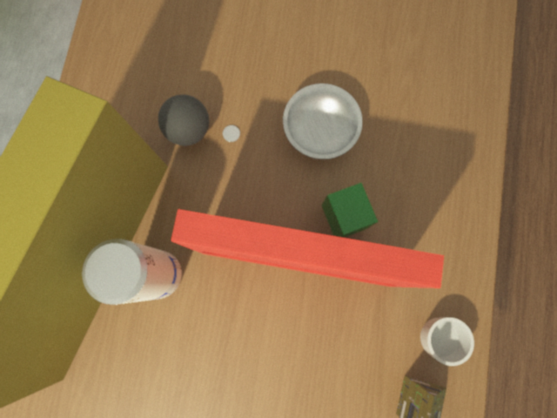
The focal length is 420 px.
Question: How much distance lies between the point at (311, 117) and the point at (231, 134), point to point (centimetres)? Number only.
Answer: 9.8

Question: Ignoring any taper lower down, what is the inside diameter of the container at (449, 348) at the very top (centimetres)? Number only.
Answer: 4.2

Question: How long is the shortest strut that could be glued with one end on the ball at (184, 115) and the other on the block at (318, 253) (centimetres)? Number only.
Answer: 9.8

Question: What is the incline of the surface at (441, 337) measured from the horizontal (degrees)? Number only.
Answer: 0

